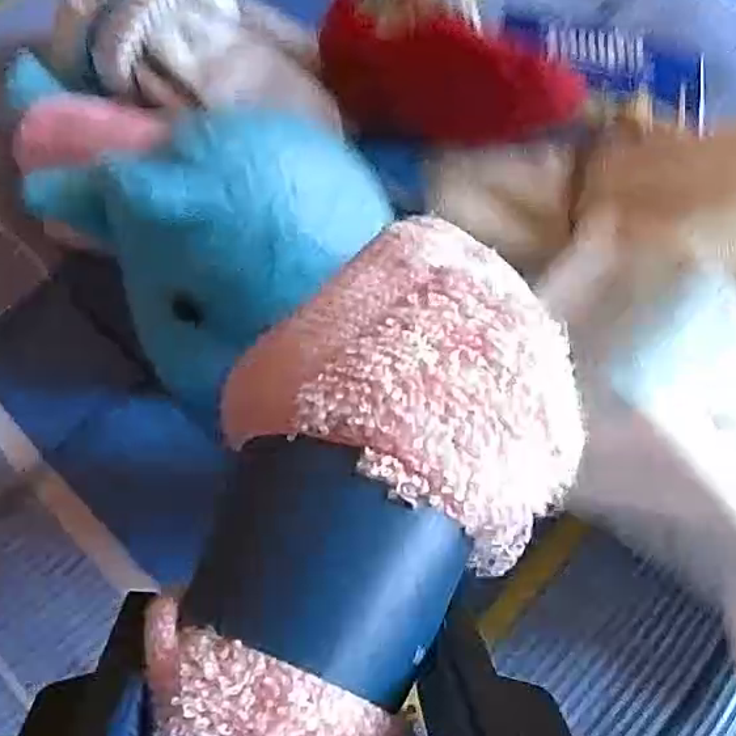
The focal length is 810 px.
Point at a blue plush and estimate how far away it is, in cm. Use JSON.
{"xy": [220, 228], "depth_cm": 16.4}
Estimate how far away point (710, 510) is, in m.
0.144
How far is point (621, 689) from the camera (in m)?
0.162
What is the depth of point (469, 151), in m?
0.212
